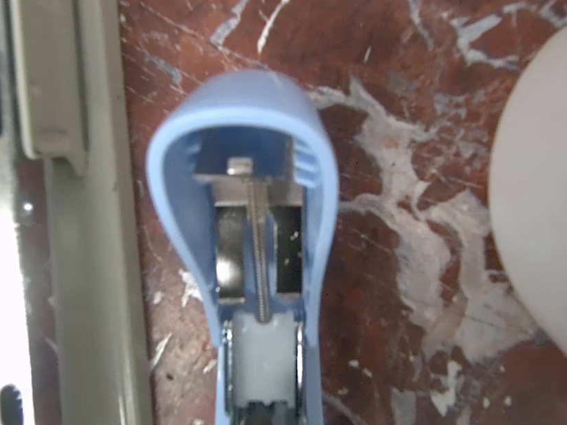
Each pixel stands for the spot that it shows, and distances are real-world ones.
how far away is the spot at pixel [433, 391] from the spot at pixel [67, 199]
9.7 centimetres
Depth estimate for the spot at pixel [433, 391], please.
11.9 centimetres
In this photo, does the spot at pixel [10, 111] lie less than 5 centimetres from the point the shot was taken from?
No
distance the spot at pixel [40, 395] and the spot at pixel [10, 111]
5.3 centimetres
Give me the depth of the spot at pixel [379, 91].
11.0 centimetres
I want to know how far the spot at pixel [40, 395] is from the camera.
9.7 centimetres
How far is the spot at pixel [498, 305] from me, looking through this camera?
11.5 centimetres
